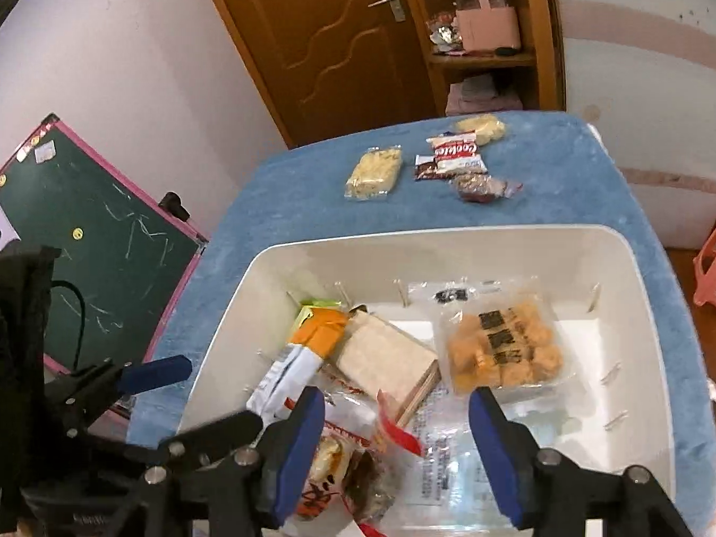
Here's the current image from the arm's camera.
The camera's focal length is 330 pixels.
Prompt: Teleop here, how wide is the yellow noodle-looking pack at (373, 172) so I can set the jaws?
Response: Probably around 71 millimetres.

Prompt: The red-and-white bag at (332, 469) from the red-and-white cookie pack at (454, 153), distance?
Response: About 399 millimetres apart.

